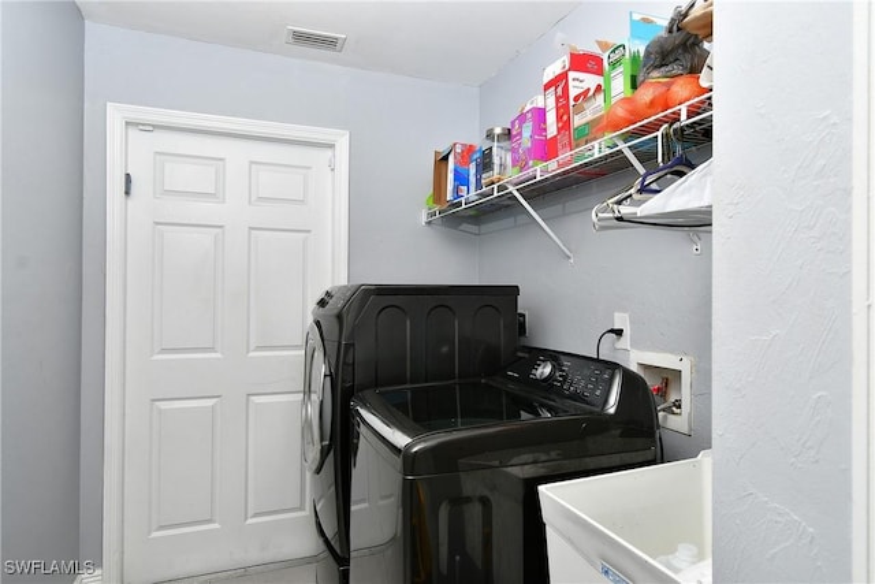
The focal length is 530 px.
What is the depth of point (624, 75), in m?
1.337
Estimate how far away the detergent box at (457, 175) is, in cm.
228.5
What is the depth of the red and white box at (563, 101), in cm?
156.7
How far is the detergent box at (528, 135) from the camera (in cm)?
176.2
